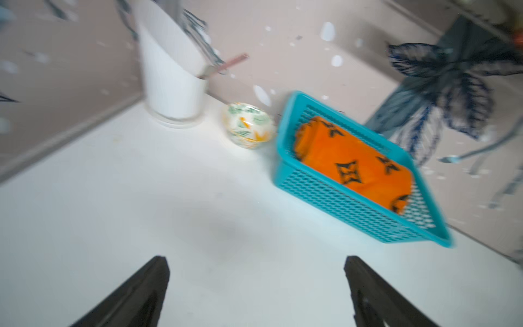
Looking down the gripper's axis, the fingertips are behind the pillowcase at pixel (x=353, y=161) by 29.5 cm.
The basket at pixel (x=339, y=209) lies roughly 31.2 cm from the fingertips.
Measured sideways from the fingers, the position of the pillowcase at pixel (x=353, y=161) is 20.8 cm to the right.
